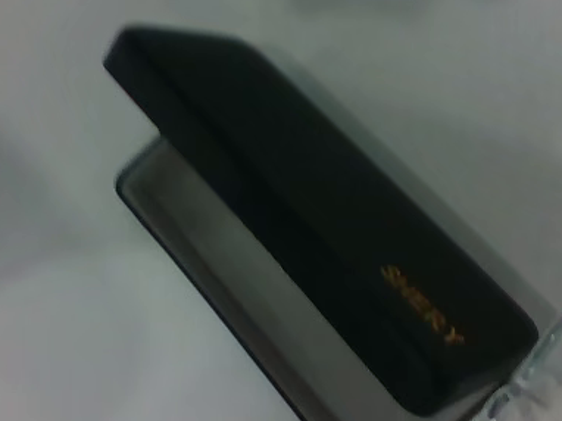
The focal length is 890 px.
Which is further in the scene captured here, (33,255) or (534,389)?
(33,255)

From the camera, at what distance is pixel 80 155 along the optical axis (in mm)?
388

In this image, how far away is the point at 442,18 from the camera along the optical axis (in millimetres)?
344

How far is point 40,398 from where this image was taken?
36.5 cm

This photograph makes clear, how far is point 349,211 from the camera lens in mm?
278

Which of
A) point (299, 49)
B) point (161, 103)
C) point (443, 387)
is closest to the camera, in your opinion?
point (443, 387)

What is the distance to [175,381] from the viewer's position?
34.6 centimetres

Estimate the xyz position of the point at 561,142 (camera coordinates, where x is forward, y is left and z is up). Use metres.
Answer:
(0.316, -0.100, 0.024)

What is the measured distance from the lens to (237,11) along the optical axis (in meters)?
0.378

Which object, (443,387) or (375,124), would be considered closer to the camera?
(443,387)

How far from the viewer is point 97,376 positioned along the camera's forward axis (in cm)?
35.9

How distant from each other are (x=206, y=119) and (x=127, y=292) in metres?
0.112

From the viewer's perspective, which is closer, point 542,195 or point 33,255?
point 542,195

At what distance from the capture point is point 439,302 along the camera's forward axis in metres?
0.260

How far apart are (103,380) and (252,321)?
69 millimetres

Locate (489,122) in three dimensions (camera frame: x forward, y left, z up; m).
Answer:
(0.327, -0.077, 0.032)

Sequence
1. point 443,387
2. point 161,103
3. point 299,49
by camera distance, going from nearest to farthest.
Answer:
point 443,387 → point 161,103 → point 299,49

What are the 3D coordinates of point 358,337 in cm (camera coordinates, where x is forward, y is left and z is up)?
(24.6, -2.1, -3.5)

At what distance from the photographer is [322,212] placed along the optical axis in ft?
0.879

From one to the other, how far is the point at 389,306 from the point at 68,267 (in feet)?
0.575

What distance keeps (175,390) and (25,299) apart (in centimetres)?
8.2

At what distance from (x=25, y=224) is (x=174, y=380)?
101mm

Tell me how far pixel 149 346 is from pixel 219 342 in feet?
0.099
